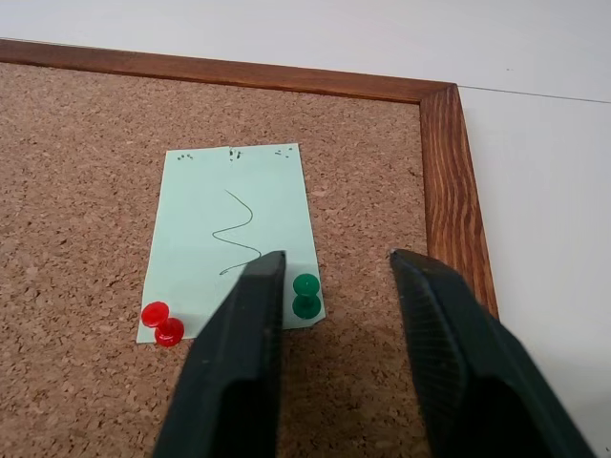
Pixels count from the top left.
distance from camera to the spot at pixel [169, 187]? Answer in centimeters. 13.3
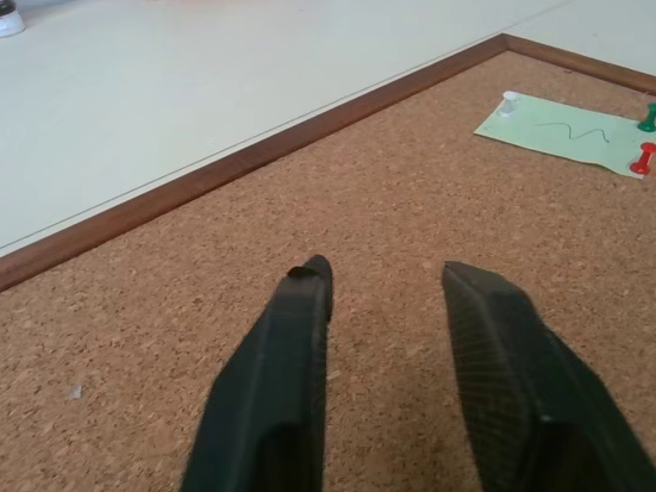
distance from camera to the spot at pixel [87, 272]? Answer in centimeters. 18.3
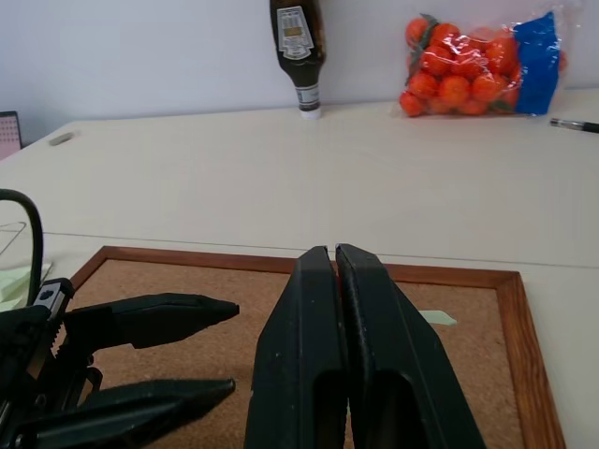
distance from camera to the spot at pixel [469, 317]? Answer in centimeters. 24.8
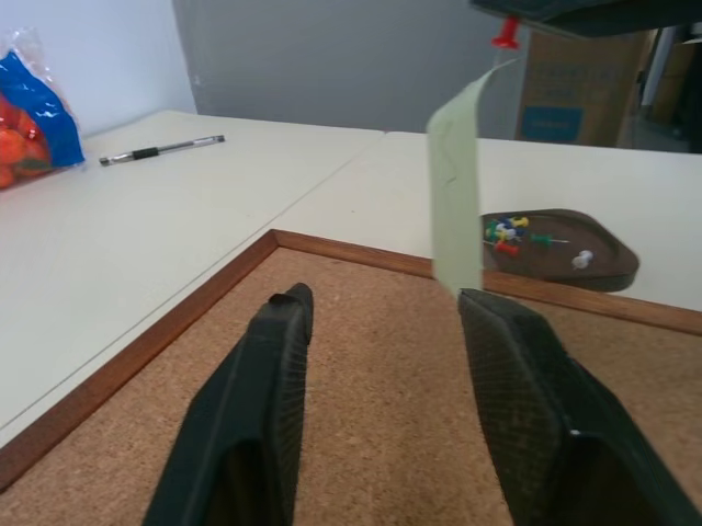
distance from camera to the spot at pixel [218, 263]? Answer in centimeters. 30.5
